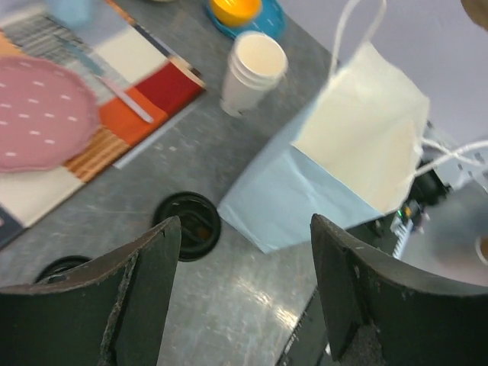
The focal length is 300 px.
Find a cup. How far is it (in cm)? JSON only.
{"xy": [258, 61], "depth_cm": 47.9}
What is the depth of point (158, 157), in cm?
51.2
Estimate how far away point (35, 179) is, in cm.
43.1
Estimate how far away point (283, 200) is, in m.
0.361
